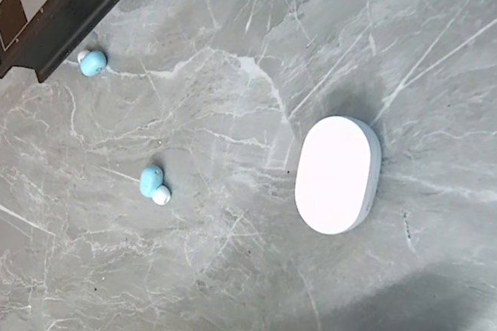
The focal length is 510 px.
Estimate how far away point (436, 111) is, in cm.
26.6
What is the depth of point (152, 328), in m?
0.369
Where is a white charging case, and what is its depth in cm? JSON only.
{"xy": [337, 181], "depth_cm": 26.7}
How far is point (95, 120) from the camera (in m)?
0.405
